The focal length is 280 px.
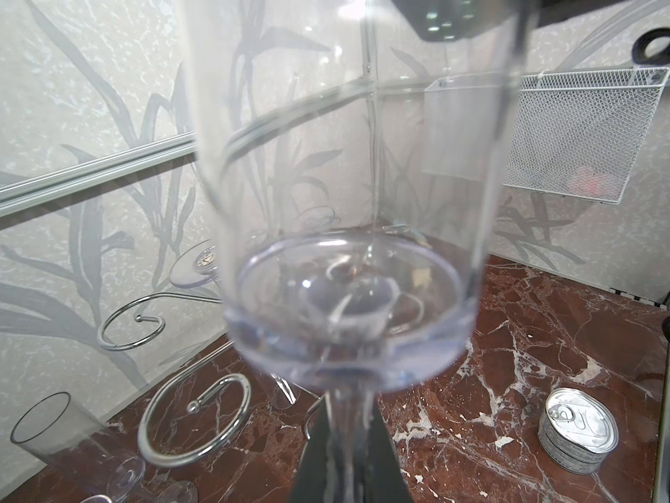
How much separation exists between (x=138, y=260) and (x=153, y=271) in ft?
0.116

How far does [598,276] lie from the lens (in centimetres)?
62.5

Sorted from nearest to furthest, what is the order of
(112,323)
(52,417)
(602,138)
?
(52,417) < (602,138) < (112,323)

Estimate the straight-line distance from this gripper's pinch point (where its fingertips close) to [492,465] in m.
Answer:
0.423

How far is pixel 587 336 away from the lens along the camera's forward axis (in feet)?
1.611

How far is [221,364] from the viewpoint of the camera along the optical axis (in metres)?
0.609

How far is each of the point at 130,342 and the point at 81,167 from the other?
324mm

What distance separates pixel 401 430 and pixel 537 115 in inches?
23.87

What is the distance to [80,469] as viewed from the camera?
0.313 m

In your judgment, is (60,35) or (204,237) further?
(204,237)

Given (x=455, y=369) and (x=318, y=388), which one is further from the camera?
(x=455, y=369)

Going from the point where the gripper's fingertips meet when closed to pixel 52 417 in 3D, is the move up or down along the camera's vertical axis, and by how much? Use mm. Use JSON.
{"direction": "down", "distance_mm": 101}

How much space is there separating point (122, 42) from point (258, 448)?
63.8 cm

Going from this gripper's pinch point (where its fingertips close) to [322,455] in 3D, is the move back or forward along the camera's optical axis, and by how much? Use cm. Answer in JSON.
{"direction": "back", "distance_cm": 2.6}

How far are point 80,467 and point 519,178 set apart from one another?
0.815 m

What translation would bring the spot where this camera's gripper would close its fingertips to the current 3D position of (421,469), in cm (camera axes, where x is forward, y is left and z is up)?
(30.0, -11.8, -23.9)

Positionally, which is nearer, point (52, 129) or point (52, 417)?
point (52, 417)

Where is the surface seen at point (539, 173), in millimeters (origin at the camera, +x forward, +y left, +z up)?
(565, -430, 153)

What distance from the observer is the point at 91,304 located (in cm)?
53.1

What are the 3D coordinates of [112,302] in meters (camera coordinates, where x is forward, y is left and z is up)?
(0.552, 0.414, -0.088)

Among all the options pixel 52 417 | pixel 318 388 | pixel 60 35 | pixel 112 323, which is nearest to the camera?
pixel 318 388

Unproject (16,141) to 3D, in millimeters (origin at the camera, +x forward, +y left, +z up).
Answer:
(421, 445, 144)

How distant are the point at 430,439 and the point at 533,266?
46.9 centimetres

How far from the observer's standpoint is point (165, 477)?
0.460 m

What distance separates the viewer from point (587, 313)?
525 millimetres

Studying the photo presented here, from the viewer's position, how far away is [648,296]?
0.574 metres

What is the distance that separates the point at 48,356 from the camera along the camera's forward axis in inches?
20.16
